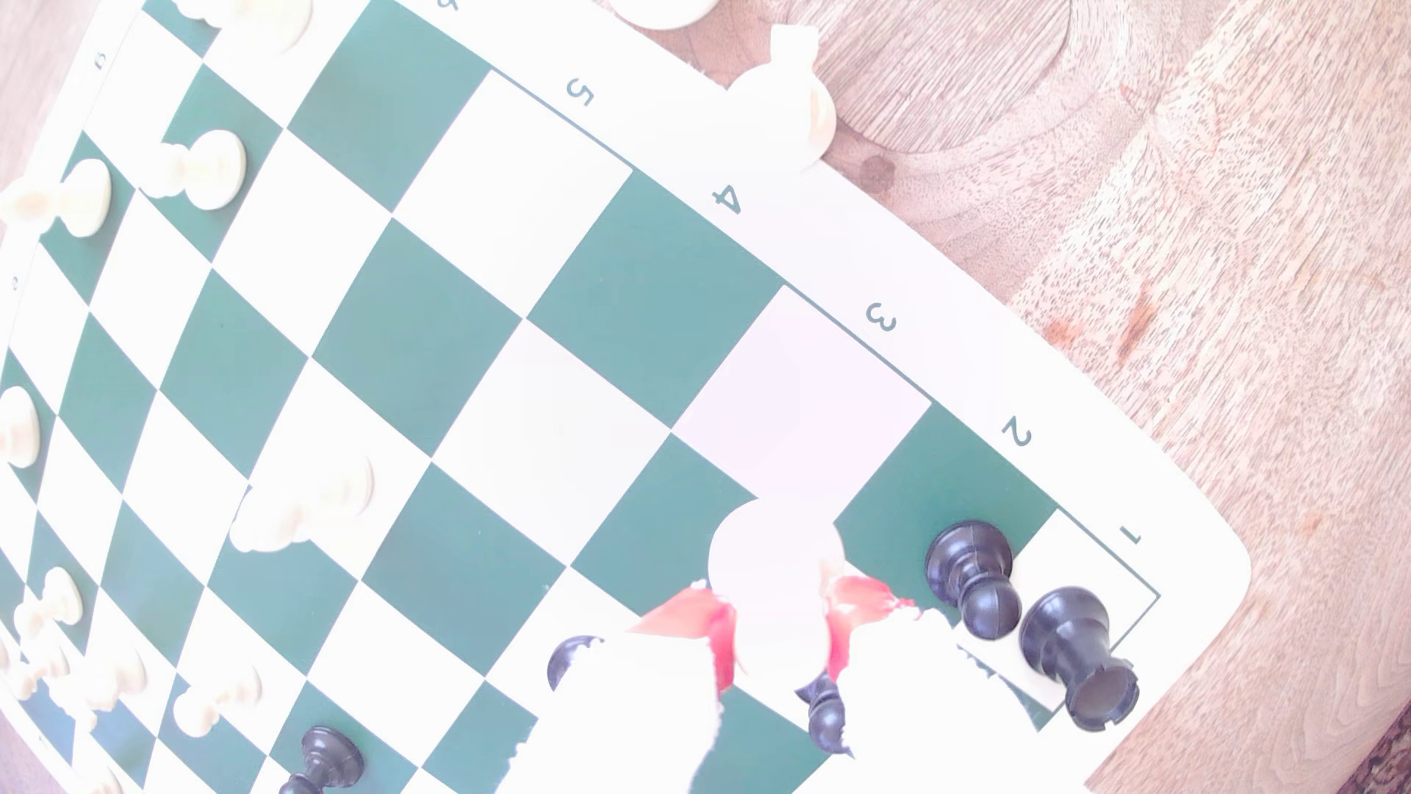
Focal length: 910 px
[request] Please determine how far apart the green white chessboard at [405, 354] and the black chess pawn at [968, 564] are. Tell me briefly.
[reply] ~12.4 cm
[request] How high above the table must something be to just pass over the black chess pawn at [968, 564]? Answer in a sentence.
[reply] It reaches 3.0 cm.
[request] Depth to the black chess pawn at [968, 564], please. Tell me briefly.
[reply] 17.4 cm or so.
